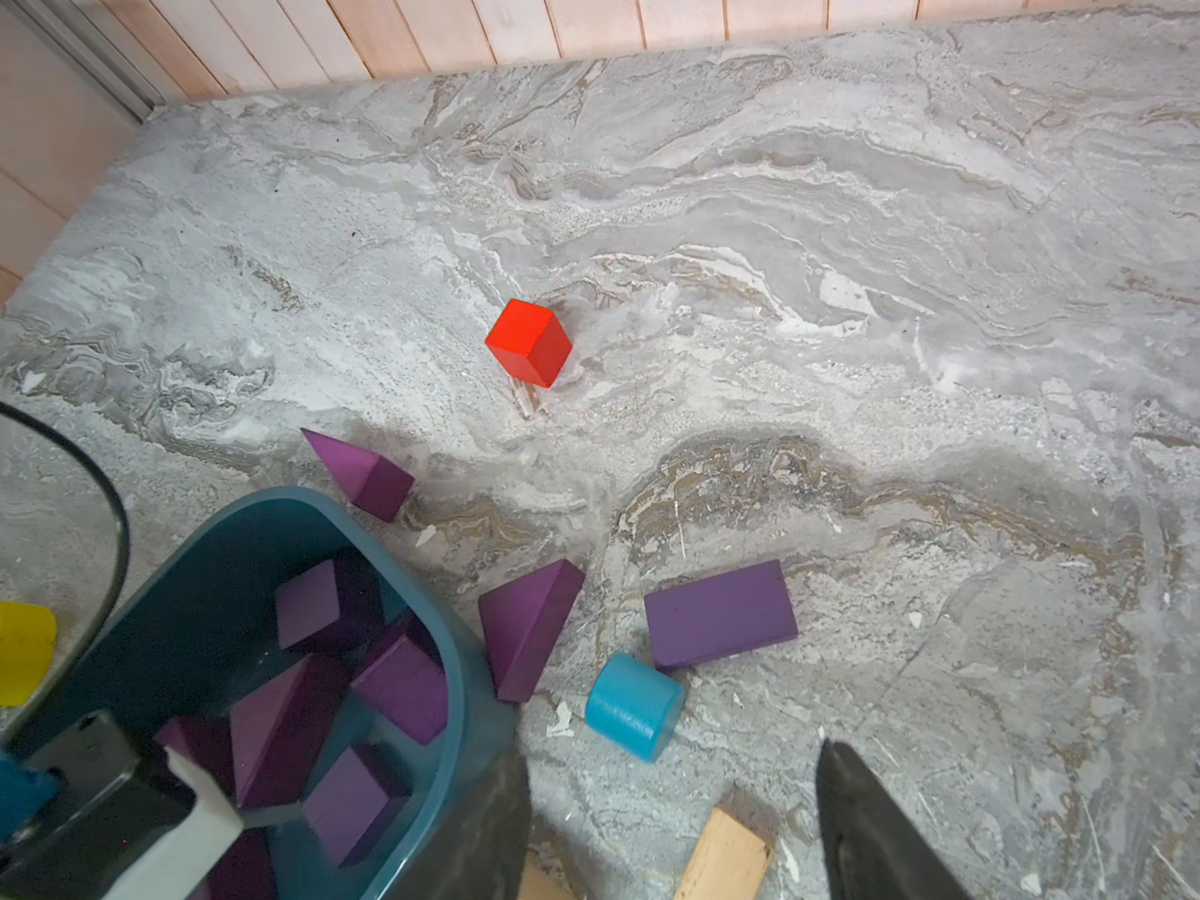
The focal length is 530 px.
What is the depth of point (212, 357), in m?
0.383
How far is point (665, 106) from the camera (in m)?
0.387
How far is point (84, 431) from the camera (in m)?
0.378
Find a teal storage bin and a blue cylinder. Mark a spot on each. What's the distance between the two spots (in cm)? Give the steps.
Teal storage bin: at (459, 645), depth ≈ 19.3 cm
Blue cylinder: at (636, 702), depth ≈ 20.3 cm
Gap across the image ≈ 6.7 cm
Depth gap = 20.3 − 19.3 = 1.0 cm
Total distance = √(gap across the image² + depth gap²) = √(6.7² + 1.0²) = 6.8 cm
